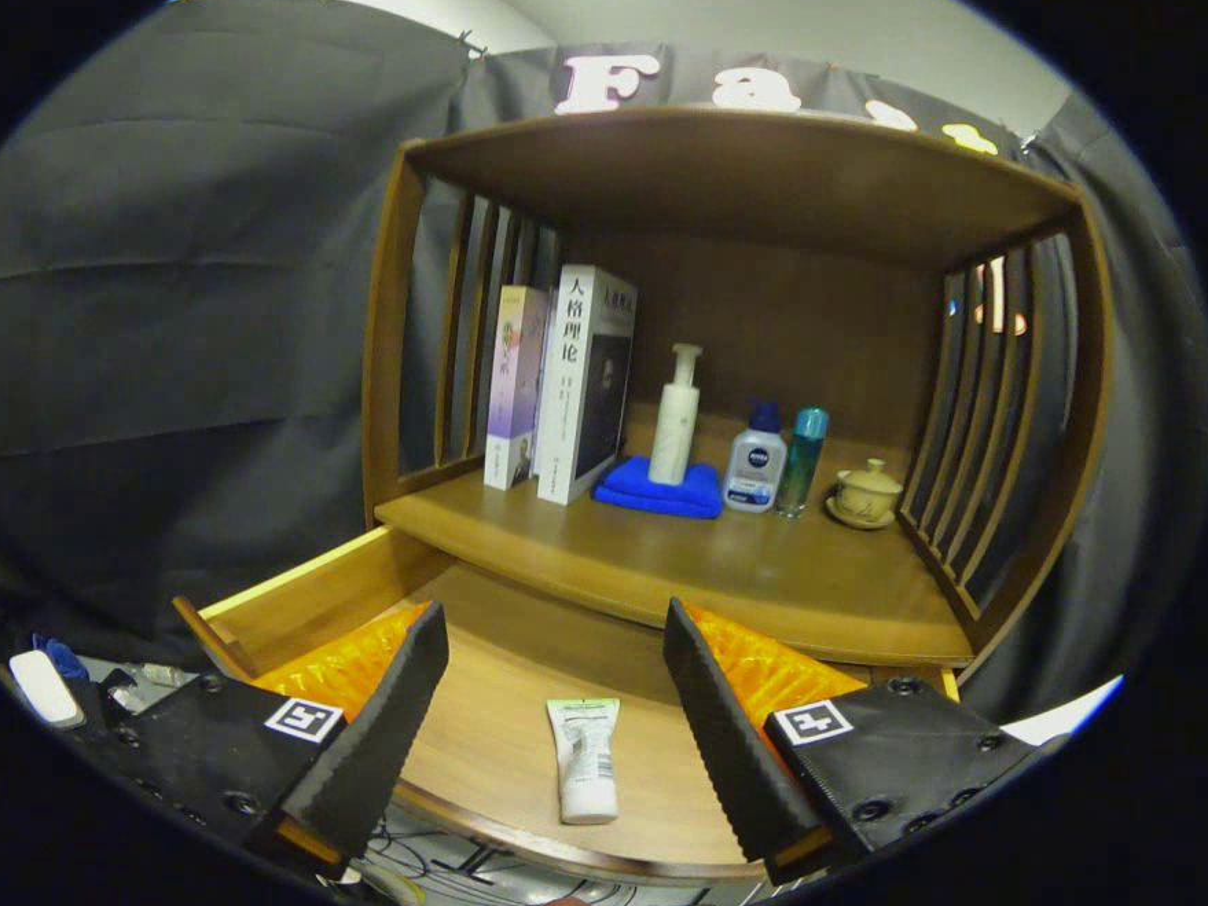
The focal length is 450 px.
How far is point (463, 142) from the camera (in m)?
0.302
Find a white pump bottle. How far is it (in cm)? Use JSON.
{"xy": [676, 415], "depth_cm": 49.2}
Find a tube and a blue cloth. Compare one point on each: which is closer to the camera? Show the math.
Tube: at (586, 718), depth ≈ 27.1 cm
Blue cloth: at (628, 491), depth ≈ 46.5 cm
Comparison: 27.1 < 46.5
Closer to the camera: tube
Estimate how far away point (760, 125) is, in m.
0.220
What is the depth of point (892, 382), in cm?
45.9
